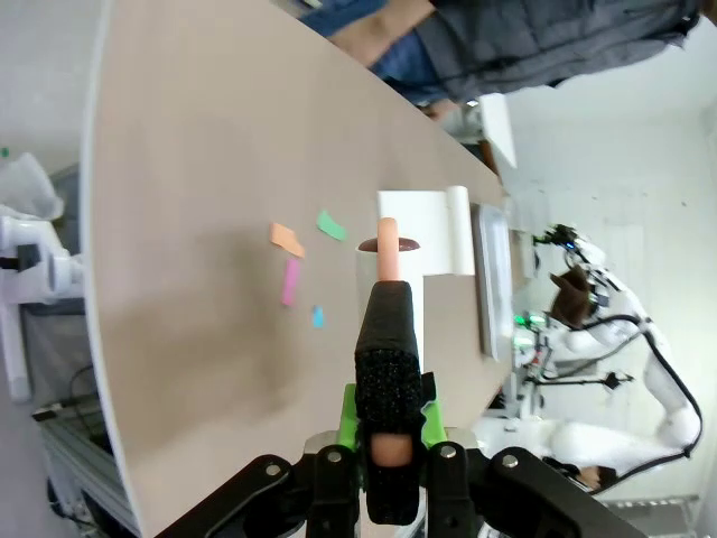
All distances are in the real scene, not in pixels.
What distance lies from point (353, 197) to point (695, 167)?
4073 mm

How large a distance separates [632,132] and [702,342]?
2119mm

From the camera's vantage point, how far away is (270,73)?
0.321 m

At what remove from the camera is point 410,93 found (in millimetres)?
734

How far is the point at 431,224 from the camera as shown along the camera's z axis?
0.486 metres

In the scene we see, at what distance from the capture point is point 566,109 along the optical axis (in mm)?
3421

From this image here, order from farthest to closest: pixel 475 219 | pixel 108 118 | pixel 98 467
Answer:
pixel 475 219, pixel 98 467, pixel 108 118

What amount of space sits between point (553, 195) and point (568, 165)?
0.345 m

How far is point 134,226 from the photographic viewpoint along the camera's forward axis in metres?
0.211

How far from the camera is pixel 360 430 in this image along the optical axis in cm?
11.1

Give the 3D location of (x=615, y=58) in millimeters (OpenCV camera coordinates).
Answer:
(479, -403, 575)

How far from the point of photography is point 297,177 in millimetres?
347

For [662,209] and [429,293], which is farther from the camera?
[662,209]

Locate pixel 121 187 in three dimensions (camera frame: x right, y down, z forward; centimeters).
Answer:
(-13.6, -5.0, 20.3)

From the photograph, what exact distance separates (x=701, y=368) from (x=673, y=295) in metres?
0.787

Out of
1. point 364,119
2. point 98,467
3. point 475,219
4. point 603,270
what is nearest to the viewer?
point 364,119

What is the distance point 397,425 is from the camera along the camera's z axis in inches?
4.37

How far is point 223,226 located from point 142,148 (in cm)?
8.0

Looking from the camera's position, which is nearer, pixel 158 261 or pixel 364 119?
pixel 158 261

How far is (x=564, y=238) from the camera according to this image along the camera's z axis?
205.6cm

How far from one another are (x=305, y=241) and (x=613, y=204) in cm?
393.7

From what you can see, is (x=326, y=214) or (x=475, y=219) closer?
(x=326, y=214)

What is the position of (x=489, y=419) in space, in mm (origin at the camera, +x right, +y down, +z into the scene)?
(382, 423, 1102)
